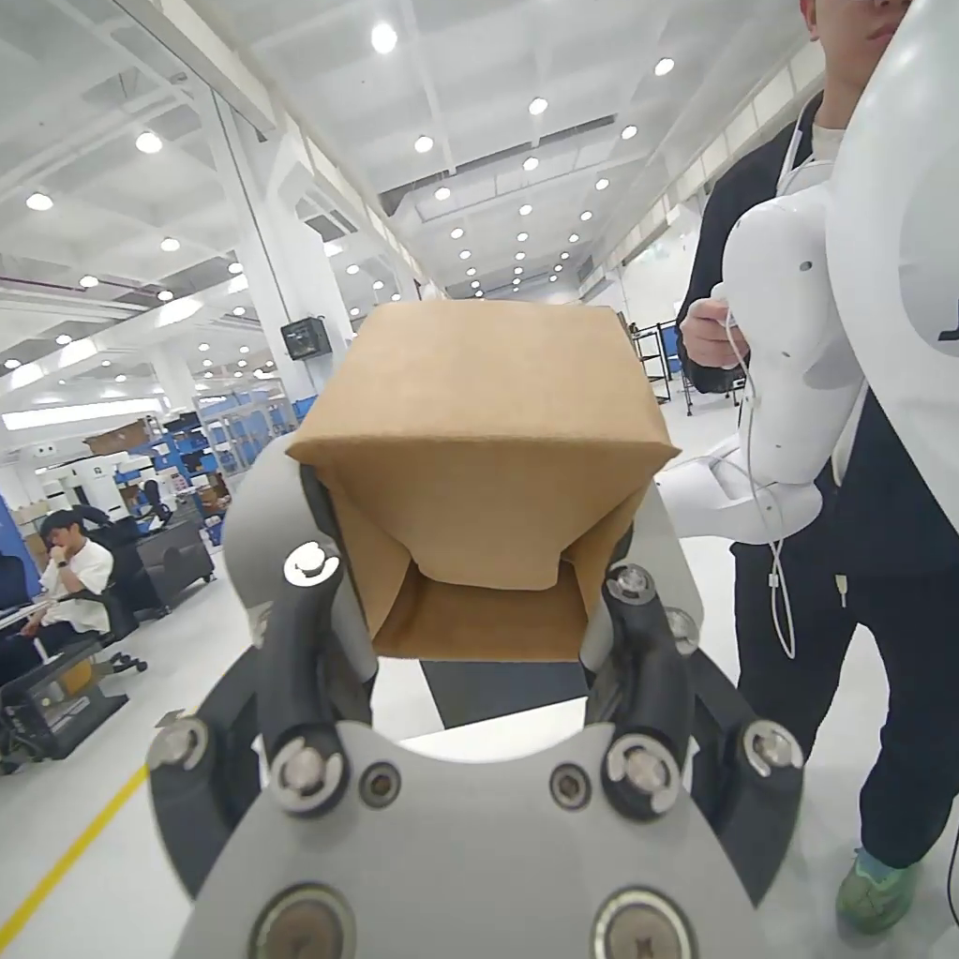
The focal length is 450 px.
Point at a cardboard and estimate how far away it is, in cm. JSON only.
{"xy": [484, 446], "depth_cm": 9.4}
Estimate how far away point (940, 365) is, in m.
0.131
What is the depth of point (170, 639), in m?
3.136
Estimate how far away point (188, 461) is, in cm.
587.3
